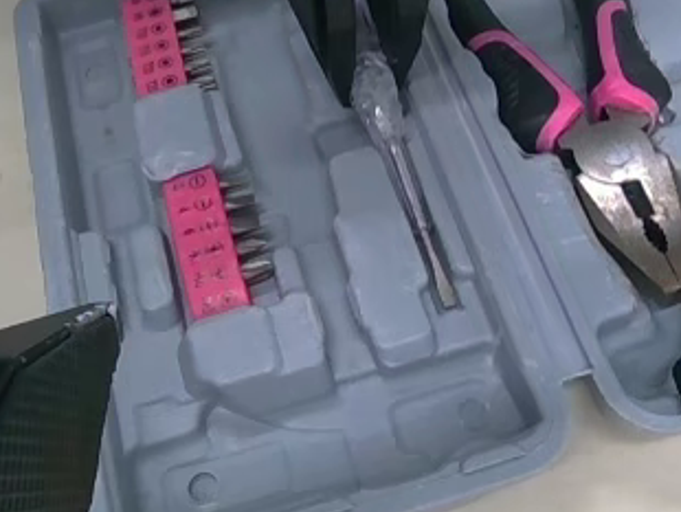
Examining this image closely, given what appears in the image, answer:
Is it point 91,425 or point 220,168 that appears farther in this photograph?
point 220,168

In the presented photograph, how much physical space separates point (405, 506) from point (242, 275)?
0.254ft

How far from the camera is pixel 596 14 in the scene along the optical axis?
0.875 feet

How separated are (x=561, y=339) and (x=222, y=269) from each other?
0.303 ft

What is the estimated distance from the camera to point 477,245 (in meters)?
0.235

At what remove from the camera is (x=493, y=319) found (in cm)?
22.8

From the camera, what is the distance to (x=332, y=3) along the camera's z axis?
22.8 centimetres

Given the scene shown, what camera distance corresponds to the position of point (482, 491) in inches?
8.09

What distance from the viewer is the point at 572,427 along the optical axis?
21.9 centimetres

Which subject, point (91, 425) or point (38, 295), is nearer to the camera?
point (91, 425)

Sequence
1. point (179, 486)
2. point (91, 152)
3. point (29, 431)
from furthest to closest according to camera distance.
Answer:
point (91, 152) → point (179, 486) → point (29, 431)

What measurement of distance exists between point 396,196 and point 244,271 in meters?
0.048

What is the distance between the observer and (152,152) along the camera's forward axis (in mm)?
257

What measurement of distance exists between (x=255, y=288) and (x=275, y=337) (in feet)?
0.061

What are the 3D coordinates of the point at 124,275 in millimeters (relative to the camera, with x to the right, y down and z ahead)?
(-62, 6, 247)

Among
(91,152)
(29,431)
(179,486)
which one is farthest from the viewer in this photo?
(91,152)

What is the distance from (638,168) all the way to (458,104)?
55 mm

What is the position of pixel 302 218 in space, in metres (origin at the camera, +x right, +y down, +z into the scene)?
(-0.011, -0.011, 0.250)

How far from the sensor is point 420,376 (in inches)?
8.92

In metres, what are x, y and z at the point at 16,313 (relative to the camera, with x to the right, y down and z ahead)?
(-0.096, 0.017, 0.254)

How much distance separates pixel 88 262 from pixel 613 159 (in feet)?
0.498

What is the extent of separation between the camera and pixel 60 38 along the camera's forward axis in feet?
0.968

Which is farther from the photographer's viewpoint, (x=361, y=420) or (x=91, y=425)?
(x=361, y=420)
